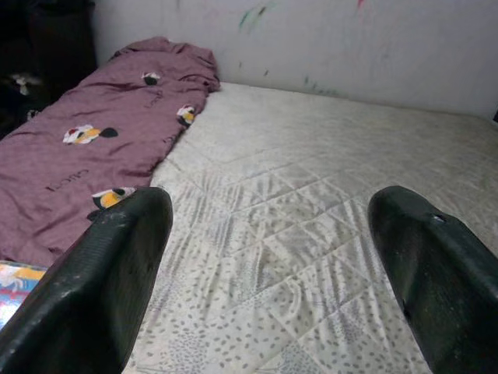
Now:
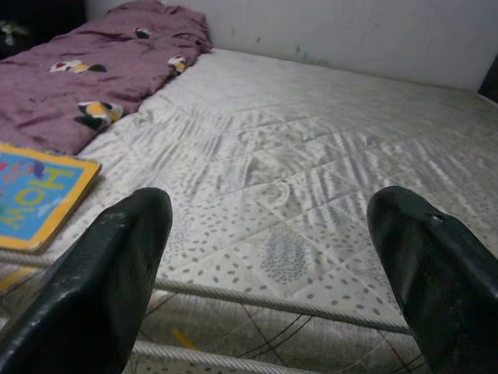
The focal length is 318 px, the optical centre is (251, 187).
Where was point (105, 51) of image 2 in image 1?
[115, 107]
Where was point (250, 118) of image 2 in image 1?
[261, 187]
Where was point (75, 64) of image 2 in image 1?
[87, 129]
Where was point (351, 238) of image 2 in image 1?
[362, 360]
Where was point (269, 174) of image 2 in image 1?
[281, 270]
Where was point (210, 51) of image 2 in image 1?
[218, 89]
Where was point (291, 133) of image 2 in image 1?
[301, 206]
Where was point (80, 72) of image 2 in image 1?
[92, 139]
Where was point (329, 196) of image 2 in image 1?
[340, 299]
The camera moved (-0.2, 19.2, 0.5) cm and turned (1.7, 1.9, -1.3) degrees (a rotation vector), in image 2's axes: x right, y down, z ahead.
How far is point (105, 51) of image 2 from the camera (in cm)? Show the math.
Same point in image 1: (115, 107)
Lens distortion: small
Corrected for the turn = (115, 107) rotated by (-1.7, -1.9, 1.3) degrees = (105, 113)
Parallax in y = 113 − 51 = 62 px
Pixels from centre = 113 − 187 = -74 px
Depth = (focal length × move down − pixels from centre × move ahead) / parallax = (318 × 19.2 − (-74) × 0.5) / 62 = (6105.6 − (-37)) / 62 = 6142.6 / 62 = 99.1 cm
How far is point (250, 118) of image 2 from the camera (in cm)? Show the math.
Same point in image 1: (261, 187)
Lens distortion: small
Corrected for the turn = (261, 187) rotated by (-1.7, -1.9, 1.3) degrees = (250, 197)
Parallax in y = 197 − 118 = 79 px
Pixels from centre = 197 − 187 = 10 px
Depth = (focal length × move down − pixels from centre × move ahead) / parallax = (318 × 19.2 − 10 × 0.5) / 79 = (6105.6 − 5) / 79 = 6100.6 / 79 = 77.2 cm
